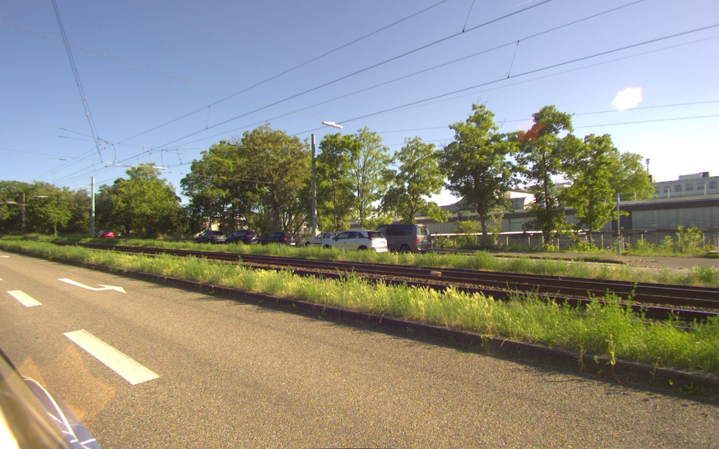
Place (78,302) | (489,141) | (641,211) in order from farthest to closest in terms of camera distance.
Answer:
(641,211) → (489,141) → (78,302)

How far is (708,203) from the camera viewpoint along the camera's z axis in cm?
3475

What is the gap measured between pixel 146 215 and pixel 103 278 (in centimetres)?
6034

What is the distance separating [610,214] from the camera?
23.8 m

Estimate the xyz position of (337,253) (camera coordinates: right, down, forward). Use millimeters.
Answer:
(-740, 1369, 17409)

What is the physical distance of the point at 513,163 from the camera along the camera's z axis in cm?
2612

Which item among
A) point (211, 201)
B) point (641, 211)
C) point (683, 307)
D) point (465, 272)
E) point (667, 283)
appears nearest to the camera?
point (683, 307)

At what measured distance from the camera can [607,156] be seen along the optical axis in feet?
78.5

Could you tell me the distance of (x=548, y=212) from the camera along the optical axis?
85.9 feet

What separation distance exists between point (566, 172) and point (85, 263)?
2970cm

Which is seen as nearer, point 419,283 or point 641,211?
point 419,283

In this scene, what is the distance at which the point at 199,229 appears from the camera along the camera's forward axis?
184 feet

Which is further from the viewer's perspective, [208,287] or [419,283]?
[419,283]

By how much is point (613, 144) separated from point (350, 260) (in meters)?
19.1

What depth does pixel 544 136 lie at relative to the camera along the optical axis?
27.3 meters

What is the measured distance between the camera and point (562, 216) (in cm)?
2477

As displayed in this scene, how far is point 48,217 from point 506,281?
94.5 m

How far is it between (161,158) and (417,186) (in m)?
19.9

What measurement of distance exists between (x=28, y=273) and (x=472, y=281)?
15652 millimetres

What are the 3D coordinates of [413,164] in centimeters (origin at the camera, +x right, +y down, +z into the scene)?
(549, -527, 3428)

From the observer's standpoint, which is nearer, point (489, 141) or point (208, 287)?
point (208, 287)

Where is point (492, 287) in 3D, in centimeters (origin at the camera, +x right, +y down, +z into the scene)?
(366, 164, 985)

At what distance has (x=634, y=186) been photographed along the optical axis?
77722 mm
